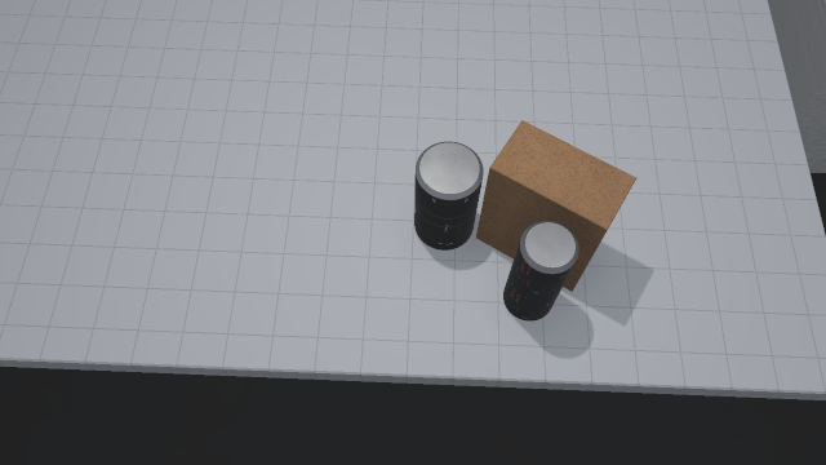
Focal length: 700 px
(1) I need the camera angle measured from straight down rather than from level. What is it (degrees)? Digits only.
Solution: 26
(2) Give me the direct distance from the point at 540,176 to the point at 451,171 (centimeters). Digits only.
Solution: 9
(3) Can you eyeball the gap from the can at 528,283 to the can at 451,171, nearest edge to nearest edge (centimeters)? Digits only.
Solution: 6
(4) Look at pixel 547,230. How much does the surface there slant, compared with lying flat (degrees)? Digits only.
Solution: 0
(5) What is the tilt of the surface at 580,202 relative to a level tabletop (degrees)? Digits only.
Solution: 0
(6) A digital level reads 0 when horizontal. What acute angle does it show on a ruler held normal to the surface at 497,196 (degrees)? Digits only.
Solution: 0
